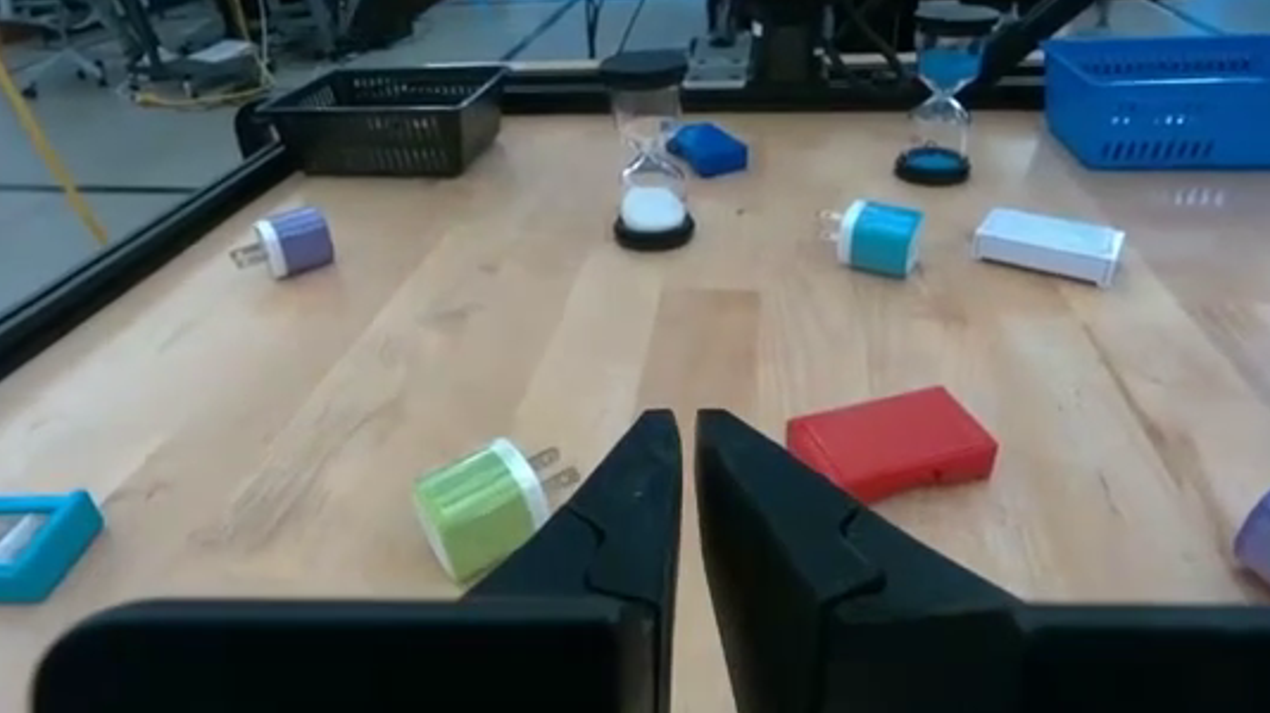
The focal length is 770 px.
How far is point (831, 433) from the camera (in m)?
0.263
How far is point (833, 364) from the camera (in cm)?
32.4
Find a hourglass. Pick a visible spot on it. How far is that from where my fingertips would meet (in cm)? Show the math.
Where the fingertips would meet: pixel (679, 435), depth ≈ 11.0 cm
Hourglass: pixel (952, 27), depth ≈ 43.5 cm
Ahead = object depth - fingertip depth = 43.5 - 11.0 = 32.5 cm
Right of the fingertips ≈ 18.6 cm
Down from the fingertips ≈ -17.5 cm
Straight-line distance = √(ahead² + right² + down²) = √(32.5² + 18.6² + (-17.5)²) = 41.3 cm
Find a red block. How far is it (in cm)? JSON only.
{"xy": [890, 445], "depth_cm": 25.8}
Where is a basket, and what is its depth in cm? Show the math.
Pixel: (372, 122)
Edge pixels: (272, 122), (498, 122)
Apparent size = 498 - 272 = 226 px
True size ≈ 15.9 cm
Distance from the camera = focal length × true size / apparent size = 770 × 15.9 / 226 = 54.2 cm
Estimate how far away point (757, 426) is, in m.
0.295
